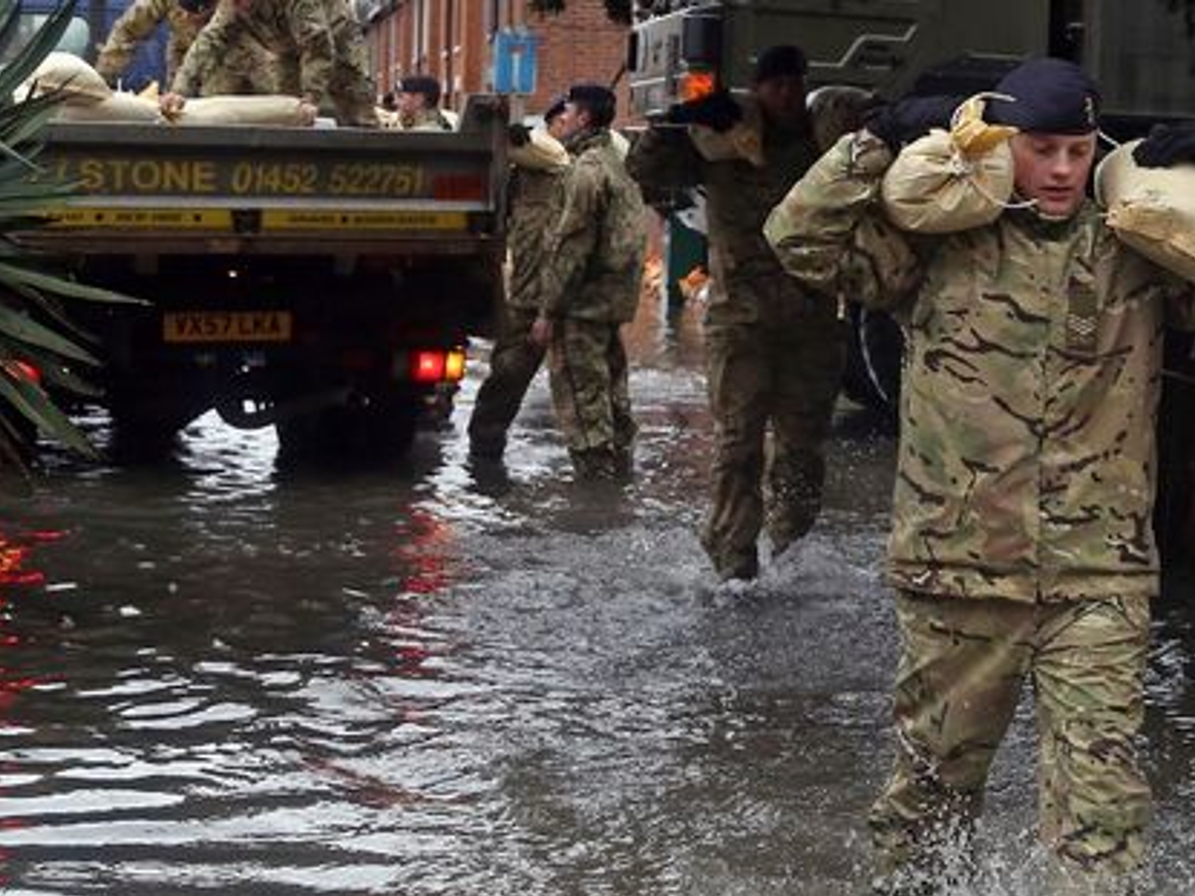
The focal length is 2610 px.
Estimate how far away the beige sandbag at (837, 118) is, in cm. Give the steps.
Opposite edges: (806, 102), (877, 102)
Real size ≈ 24.0 cm
Apparent size = 877 - 806 = 71 px
Distance = focal length * real size / apparent size = 2610 * 24.0 / 71 = 882.3 cm
